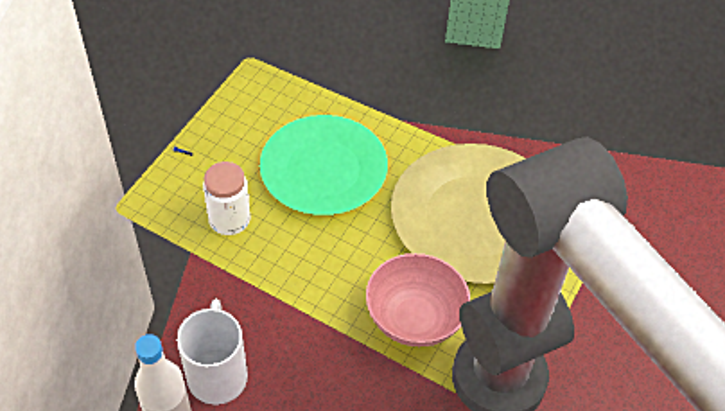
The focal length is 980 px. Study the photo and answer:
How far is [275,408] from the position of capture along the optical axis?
1328 mm

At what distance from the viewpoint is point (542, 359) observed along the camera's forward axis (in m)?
1.35

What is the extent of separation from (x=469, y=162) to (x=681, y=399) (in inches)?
18.02

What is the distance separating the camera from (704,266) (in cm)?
148.8

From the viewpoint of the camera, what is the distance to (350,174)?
1.56 metres

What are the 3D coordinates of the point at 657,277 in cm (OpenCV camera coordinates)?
(27.1, 6.6, 96.2)

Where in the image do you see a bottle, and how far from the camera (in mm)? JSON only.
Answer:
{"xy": [162, 395], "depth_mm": 1169}

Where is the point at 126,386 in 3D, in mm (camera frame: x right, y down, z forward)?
(-544, 419, 2227)

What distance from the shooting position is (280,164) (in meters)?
1.56

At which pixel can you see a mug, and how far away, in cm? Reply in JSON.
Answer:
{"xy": [209, 347], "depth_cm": 136.2}

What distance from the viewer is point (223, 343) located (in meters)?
1.36

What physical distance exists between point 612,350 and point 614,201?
1.491ft

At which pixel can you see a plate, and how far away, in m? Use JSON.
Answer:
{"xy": [323, 164], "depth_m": 1.572}

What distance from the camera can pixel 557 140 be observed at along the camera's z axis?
270.6 cm

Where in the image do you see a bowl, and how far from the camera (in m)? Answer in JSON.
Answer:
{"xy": [417, 298], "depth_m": 1.432}

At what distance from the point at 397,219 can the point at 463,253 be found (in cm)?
10.9

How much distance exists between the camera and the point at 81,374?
6.245 ft

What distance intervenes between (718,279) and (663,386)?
201 millimetres
